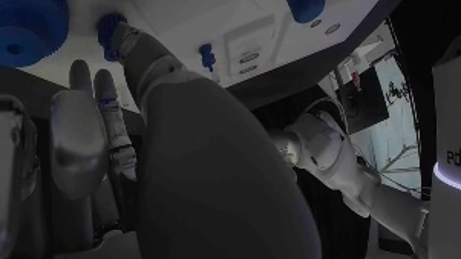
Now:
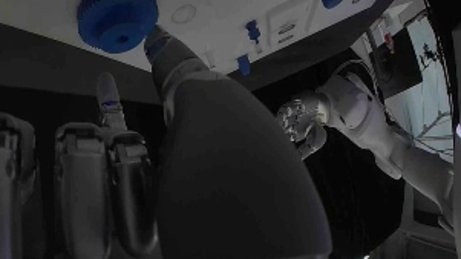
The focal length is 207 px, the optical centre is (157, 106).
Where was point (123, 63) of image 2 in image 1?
[42, 79]
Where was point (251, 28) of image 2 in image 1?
[205, 53]
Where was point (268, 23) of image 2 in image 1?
[227, 49]
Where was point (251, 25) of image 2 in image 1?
[205, 49]
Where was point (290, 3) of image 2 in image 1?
[252, 26]
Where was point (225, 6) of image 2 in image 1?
[161, 18]
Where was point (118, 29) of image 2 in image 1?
[5, 35]
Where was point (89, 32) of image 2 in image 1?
out of view
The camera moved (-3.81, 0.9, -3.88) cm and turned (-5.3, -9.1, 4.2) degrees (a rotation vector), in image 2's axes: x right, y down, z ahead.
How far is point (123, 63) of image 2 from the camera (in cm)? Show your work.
Match in image 1: (42, 79)
Lens distortion: too large to triangulate
Depth ~ 23.0 cm
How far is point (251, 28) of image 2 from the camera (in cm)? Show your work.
Match in image 1: (205, 53)
Lens distortion: too large to triangulate
Depth ~ 22.3 cm
